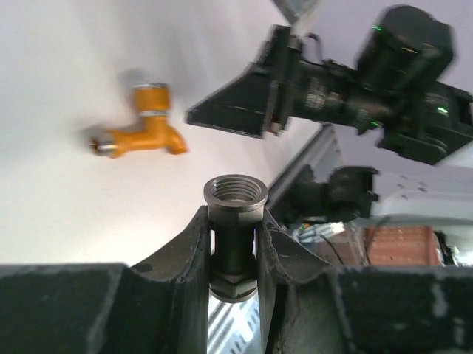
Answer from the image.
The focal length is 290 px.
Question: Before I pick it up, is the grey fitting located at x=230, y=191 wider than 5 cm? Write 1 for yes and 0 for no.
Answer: 0

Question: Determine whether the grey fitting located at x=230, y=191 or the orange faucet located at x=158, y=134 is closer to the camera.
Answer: the grey fitting

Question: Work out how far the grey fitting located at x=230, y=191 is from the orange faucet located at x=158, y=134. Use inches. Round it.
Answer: 8 in

